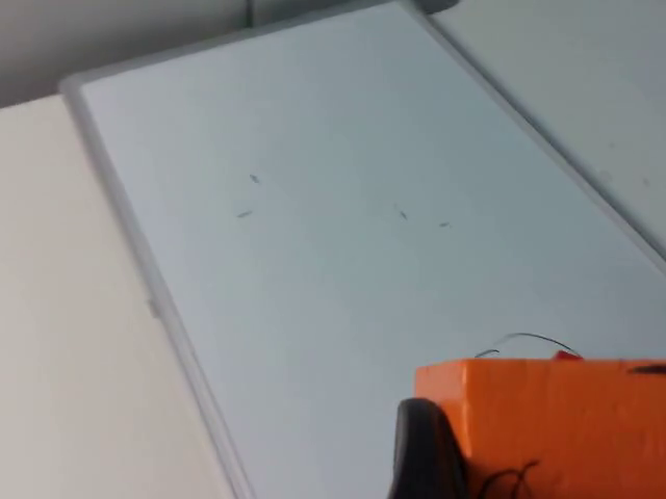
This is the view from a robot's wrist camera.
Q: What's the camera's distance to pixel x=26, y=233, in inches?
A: 20.5in.
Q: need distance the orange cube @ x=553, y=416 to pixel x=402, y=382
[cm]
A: 36.1cm.
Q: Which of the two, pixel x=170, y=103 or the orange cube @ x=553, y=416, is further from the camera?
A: Pixel x=170, y=103.
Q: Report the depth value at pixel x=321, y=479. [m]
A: 0.414m.
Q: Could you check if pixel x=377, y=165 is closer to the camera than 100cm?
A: Yes.
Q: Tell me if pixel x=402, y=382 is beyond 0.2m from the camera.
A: Yes.
